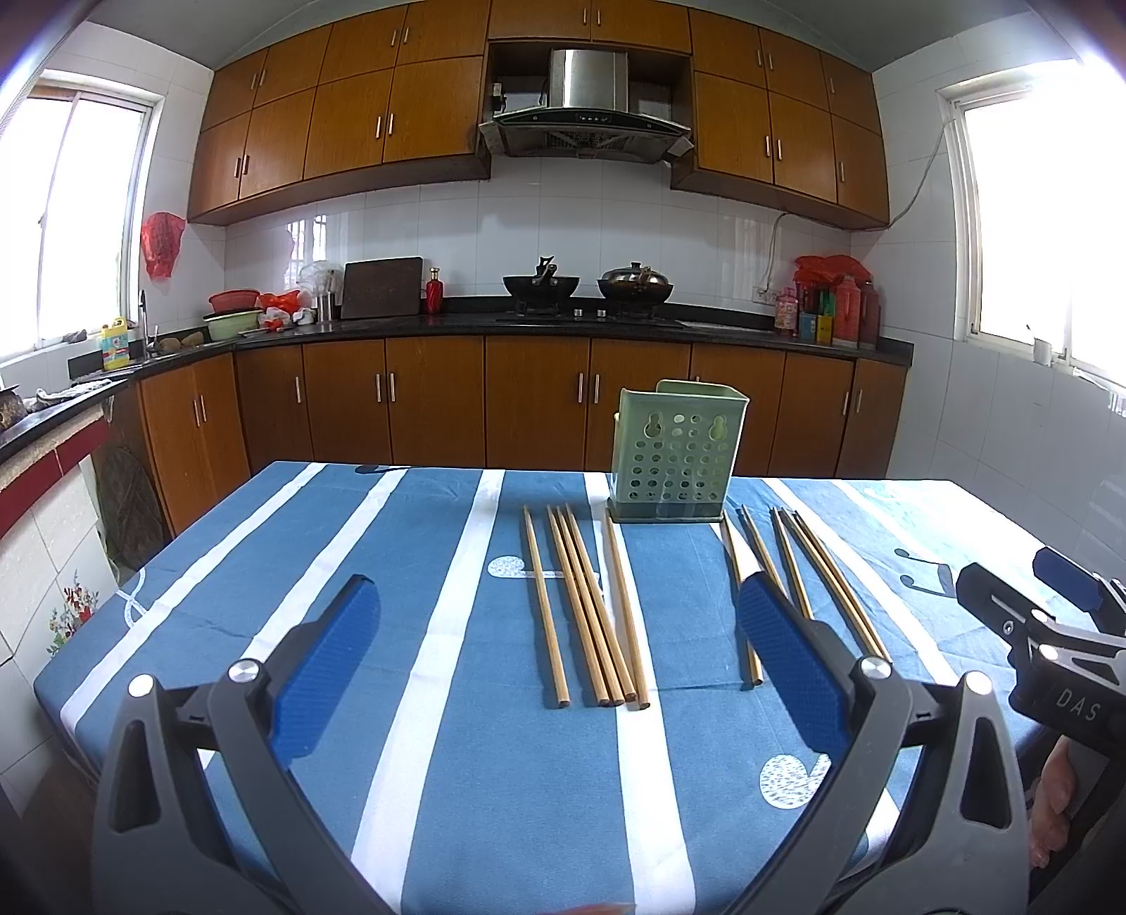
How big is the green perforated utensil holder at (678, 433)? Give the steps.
Real size ≈ 15.6 cm
Edges: (673, 521), (684, 380)
Size in pixels = √((684 - 673)² + (521 - 380)²) = 141 px
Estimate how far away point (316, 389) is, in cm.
152.8
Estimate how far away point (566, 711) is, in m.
0.231
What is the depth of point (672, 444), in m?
0.429
